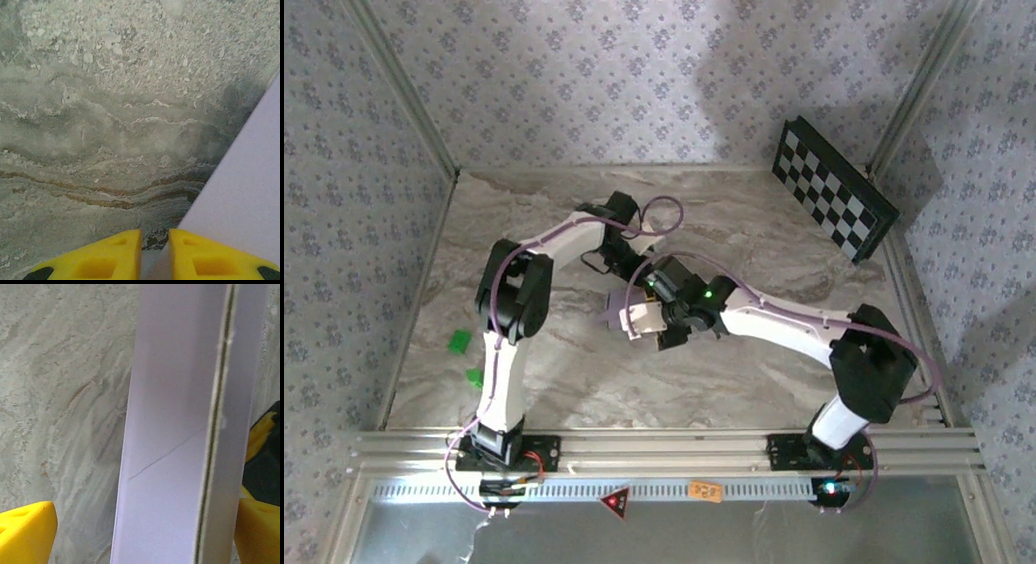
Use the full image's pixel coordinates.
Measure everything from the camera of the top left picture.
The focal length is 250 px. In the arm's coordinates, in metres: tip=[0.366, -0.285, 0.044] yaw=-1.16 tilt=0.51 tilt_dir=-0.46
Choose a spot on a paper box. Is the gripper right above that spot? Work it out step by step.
Paper box: pixel (273, 176)
Spot straight below the gripper: (131, 217)
Offset right in the picture ≈ 0.043 m
Offset up in the picture ≈ 0.025 m
Picture right, in the arm's axes = (cos(yaw), sin(yaw)) = (cos(-1.16), sin(-1.16)) = (0.399, -0.917)
Picture up, in the arm's axes = (-sin(yaw), cos(yaw)) = (0.917, 0.399)
Move = offset right · picture right + offset up · picture up = 0.043 · (0.399, -0.917) + 0.025 · (0.917, 0.399) = (0.040, -0.029) m
Goal = tip + move = (0.366, -0.285) + (0.040, -0.029) = (0.406, -0.314) m
Distance to move = √(0.040² + (-0.029)²) = 0.049 m
Lined up (within 0.02 m)? 0.049 ≥ 0.02, so no
